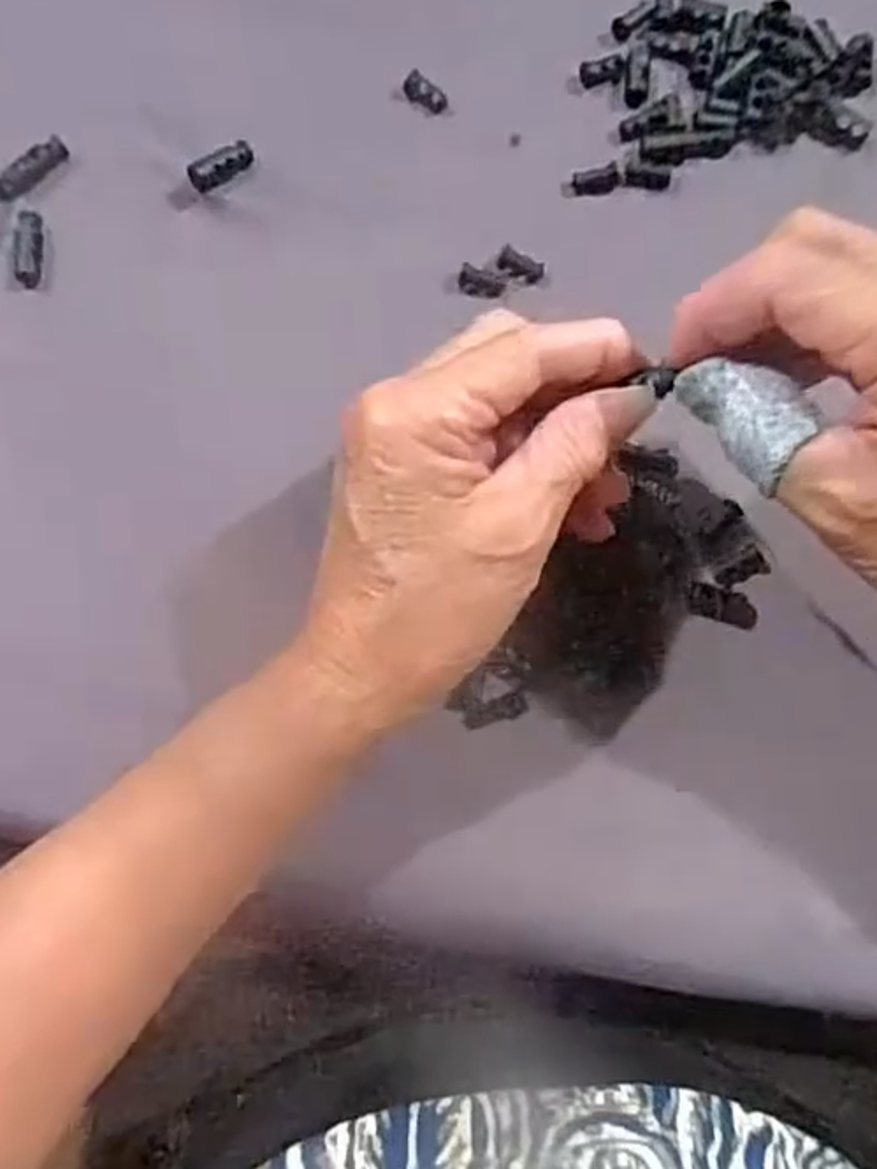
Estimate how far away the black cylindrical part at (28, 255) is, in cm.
35.0
